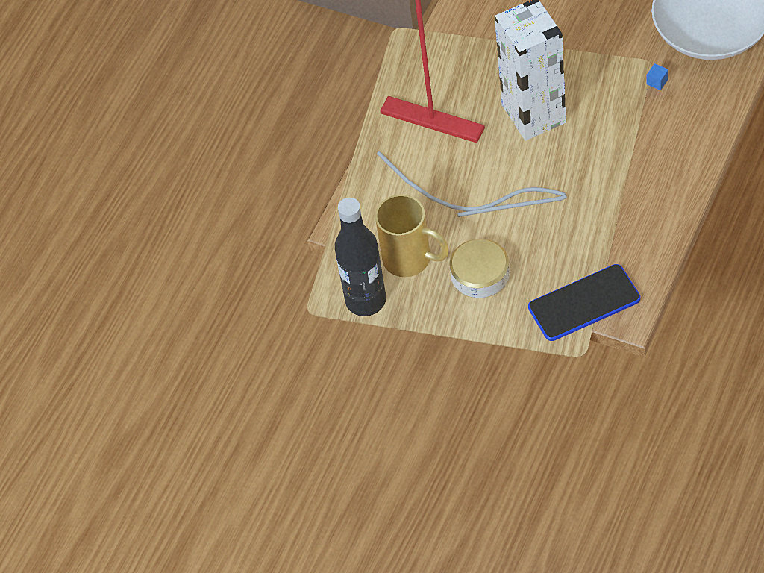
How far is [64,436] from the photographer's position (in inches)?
157.15

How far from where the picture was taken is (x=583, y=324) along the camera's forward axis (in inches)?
126.32

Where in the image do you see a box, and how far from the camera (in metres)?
[530, 69], 3.272 metres

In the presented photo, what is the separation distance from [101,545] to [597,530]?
84.1 centimetres

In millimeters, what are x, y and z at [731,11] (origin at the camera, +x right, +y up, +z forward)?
(539, 424, 3500)

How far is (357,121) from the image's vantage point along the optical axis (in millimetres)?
4313

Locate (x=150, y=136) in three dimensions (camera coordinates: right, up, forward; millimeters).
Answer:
(-443, 287, 4340)

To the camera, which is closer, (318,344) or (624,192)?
(624,192)

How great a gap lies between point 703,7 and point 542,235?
487mm

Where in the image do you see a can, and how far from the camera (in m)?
[479, 268], 3.245 m

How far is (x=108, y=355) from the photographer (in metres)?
4.075

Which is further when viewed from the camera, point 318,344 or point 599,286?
point 318,344

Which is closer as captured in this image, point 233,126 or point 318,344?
point 318,344

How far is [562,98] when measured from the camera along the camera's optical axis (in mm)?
3361

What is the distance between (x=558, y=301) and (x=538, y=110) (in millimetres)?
308

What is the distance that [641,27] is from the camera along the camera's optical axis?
3505mm

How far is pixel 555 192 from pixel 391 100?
303 millimetres

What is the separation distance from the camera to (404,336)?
13.251 ft

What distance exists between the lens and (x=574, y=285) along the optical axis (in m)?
3.246
